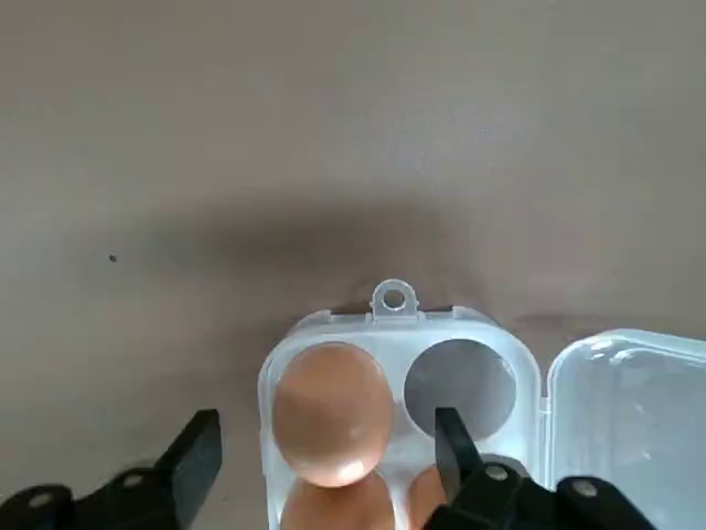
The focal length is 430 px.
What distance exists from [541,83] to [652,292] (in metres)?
0.094

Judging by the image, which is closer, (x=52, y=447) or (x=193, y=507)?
(x=193, y=507)

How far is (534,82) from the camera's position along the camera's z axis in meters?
0.161

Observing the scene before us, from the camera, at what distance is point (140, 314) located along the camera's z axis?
0.180 m

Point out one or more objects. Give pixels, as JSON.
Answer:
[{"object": "clear carton", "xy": [385, 332]}]

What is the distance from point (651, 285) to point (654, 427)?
0.180ft

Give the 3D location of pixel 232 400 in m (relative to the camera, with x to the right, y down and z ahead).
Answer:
(-0.052, 0.057, 0.183)

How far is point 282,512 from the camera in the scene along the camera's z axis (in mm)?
155

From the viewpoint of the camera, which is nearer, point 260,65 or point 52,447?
point 260,65

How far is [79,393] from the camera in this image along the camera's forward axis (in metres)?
0.185

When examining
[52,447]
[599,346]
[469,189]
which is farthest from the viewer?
[52,447]

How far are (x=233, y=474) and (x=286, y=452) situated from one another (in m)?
0.066

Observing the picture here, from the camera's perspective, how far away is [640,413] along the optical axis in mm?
151

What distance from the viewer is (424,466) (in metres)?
0.160

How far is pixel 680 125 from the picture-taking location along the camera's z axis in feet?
0.528

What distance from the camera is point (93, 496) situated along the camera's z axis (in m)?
0.101

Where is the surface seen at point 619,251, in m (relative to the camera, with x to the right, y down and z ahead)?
(0.105, -0.006, 0.168)
